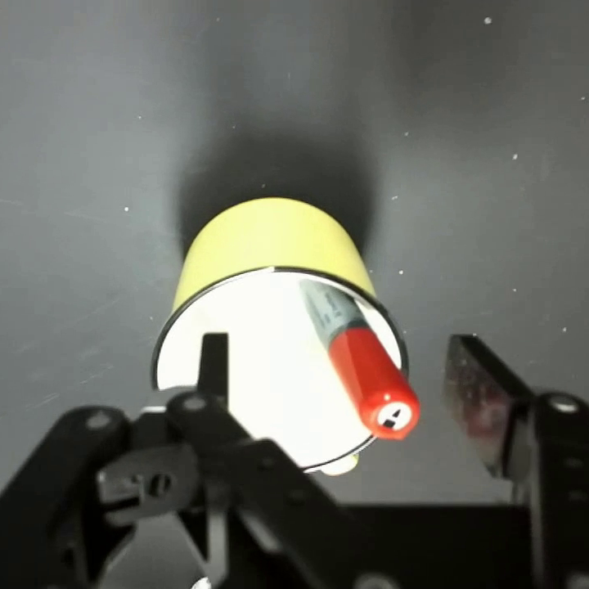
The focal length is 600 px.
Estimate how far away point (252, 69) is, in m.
0.250
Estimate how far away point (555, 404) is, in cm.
12.2
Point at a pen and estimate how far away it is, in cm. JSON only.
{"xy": [369, 372], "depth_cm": 17.5}
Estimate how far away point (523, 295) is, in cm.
30.3
